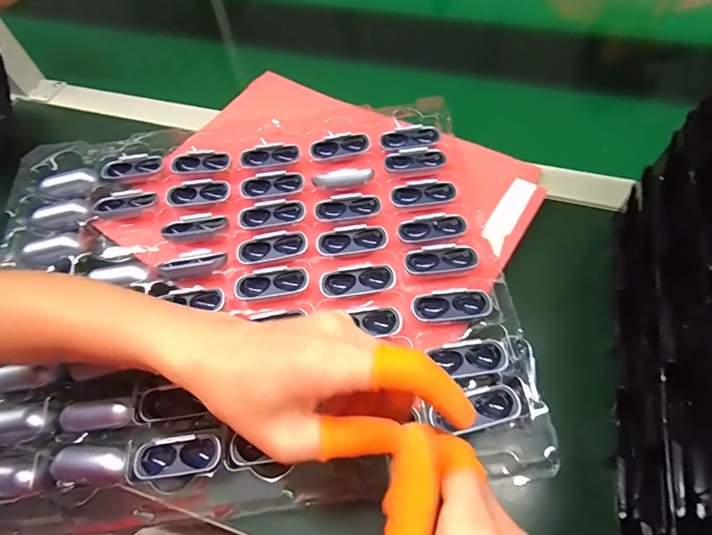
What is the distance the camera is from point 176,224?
1.254ft

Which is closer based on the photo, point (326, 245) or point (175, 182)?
point (326, 245)

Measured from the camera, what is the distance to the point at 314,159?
0.411m

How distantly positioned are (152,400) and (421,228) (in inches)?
9.94

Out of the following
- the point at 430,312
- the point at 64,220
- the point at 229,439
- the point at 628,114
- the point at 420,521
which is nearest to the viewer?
the point at 420,521

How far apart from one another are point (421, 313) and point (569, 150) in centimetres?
32.6

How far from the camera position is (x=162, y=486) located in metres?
0.281

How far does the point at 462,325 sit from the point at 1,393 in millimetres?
366

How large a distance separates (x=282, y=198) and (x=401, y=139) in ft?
0.437

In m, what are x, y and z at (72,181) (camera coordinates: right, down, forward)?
(-0.282, -0.085, 0.417)

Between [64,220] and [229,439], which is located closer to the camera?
[229,439]

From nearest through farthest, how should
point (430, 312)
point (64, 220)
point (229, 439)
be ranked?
point (229, 439)
point (430, 312)
point (64, 220)

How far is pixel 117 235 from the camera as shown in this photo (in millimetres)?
401

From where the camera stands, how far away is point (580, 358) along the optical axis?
0.342 m

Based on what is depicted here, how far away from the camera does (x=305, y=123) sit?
0.432m

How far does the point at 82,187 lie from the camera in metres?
0.418

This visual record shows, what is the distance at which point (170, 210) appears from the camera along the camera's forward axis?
0.391 m

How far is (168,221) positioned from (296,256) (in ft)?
0.439

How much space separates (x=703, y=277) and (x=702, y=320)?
0.97 inches

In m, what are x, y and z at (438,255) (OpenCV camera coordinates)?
(0.068, -0.010, 0.347)

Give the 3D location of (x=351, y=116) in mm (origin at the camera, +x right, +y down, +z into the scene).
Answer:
(-5, -155, 431)

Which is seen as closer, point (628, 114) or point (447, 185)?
point (447, 185)

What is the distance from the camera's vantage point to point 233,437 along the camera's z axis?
29.2 centimetres
